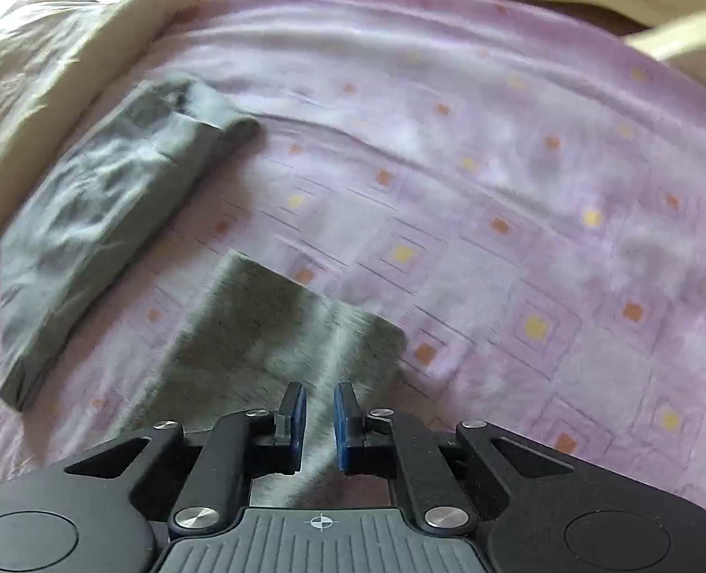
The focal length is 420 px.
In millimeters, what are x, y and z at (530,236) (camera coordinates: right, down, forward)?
(101, -29, 224)

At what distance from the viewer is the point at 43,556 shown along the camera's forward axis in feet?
0.12

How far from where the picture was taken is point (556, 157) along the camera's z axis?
239mm

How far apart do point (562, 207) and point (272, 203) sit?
0.19 meters

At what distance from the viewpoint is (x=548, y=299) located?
205 millimetres

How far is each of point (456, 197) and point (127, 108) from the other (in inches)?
14.02

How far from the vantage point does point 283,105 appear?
34.1cm

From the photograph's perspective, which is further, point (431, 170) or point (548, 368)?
point (431, 170)

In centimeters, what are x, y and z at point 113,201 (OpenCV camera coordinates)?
(-20.6, -7.5, 31.8)

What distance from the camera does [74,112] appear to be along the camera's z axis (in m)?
0.49

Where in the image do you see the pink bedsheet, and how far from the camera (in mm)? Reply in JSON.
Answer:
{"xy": [552, 202], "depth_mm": 228}

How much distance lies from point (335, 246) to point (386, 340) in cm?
8.5

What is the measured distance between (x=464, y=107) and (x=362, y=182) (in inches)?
3.81

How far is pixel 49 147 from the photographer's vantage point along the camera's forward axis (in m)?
0.47

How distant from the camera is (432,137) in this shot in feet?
0.91

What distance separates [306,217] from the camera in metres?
0.28

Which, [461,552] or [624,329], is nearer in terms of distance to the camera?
[461,552]

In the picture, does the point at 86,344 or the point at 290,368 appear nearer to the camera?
the point at 290,368
